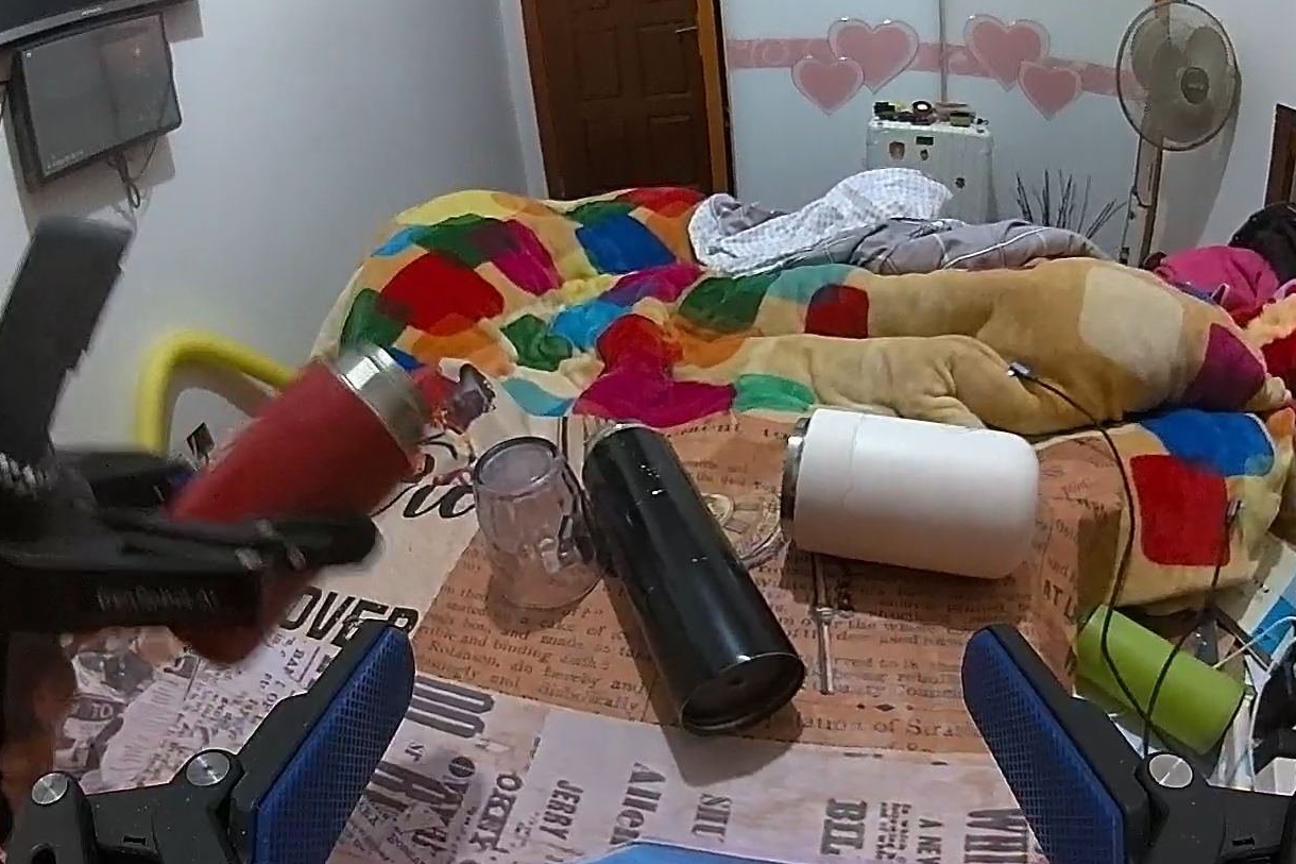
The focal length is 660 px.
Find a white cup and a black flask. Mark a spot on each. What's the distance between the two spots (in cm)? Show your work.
White cup: pixel (915, 505), depth ~ 32.4 cm
Black flask: pixel (691, 581), depth ~ 30.9 cm
Offset in the image plane ~ 12.1 cm
Depth offset = 32.4 - 30.9 = 1.5 cm
Total distance = sqrt(offset in the image plane**2 + depth offset**2) = sqrt(12.1**2 + 1.5**2) = 12.2 cm
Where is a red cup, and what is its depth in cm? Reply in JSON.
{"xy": [309, 444], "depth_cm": 19.3}
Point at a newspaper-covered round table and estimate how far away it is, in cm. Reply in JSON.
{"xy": [661, 818], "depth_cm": 27.0}
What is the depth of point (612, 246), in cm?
105.2
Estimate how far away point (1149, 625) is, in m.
0.456
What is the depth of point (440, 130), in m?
2.122
